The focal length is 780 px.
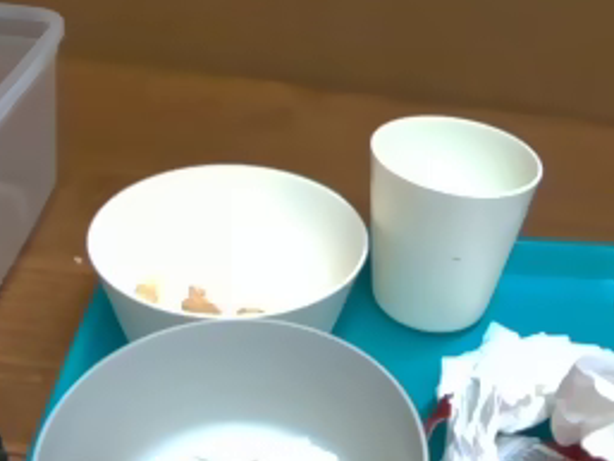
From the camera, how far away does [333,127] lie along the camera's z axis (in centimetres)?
55.3

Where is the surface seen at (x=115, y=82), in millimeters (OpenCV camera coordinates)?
(-140, -110, 589)

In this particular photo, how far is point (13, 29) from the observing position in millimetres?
410

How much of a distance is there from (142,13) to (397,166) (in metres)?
0.316

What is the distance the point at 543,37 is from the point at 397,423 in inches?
15.75

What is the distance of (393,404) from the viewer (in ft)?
0.881

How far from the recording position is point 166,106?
561mm

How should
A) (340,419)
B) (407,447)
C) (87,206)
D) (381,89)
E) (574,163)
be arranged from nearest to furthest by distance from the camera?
(407,447) → (340,419) → (87,206) → (574,163) → (381,89)

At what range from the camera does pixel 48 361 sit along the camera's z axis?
1.126ft

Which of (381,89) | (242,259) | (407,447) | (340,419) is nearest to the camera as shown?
(407,447)

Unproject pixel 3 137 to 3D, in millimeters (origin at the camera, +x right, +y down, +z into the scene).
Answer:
(-127, -40, 340)

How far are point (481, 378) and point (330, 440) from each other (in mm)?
63

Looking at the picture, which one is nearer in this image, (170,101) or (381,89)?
(170,101)

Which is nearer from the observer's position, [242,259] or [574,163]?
[242,259]

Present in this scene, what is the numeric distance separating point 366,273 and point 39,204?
0.578ft

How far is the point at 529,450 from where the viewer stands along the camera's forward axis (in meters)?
0.268

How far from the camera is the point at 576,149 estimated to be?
559mm

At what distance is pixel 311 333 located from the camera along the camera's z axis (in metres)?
0.289

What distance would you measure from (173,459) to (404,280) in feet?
0.408

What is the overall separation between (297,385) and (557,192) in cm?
27.7

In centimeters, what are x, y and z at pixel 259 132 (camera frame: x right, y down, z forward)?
(-3.2, -6.8, 54.0)

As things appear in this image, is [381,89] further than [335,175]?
Yes

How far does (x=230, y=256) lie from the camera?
39.3cm
